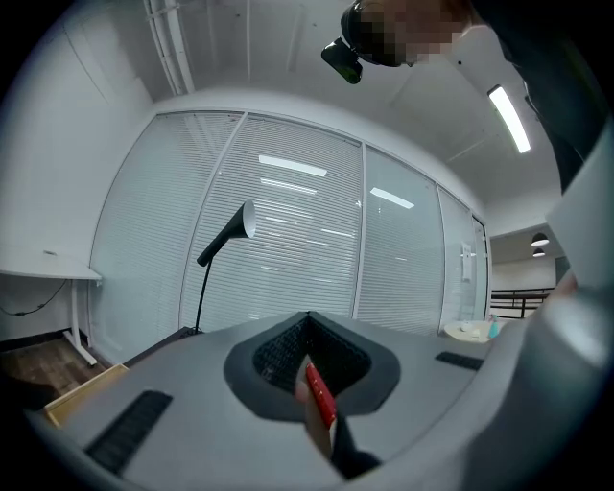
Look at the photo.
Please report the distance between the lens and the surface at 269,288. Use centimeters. 78.2 centimeters
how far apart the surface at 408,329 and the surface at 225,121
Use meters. 2.263 meters
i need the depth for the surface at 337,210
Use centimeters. 94.8 centimeters
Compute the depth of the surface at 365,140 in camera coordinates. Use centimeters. 111.2 centimeters
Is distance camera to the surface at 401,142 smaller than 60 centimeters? Nope
